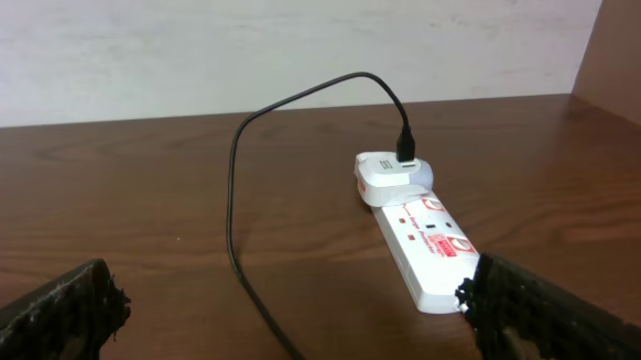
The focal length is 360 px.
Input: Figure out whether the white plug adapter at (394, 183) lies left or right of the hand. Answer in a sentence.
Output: In the photo, the white plug adapter at (394, 183) is found to the right of the gripper.
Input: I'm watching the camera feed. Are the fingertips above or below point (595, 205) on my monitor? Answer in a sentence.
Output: In the image, the fingertips are below point (595, 205).
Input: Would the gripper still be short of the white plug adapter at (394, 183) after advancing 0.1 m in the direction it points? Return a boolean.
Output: True
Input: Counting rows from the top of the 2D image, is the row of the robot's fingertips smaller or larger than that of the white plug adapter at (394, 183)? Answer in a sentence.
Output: The row number is larger for the robot's fingertips.
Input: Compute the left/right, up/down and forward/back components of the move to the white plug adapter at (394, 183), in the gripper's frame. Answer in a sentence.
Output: Using the gripper's own axes, the move from the fingertips to the white plug adapter at (394, 183) is 0.103 m to the right, 0.091 m down and 0.231 m forward.
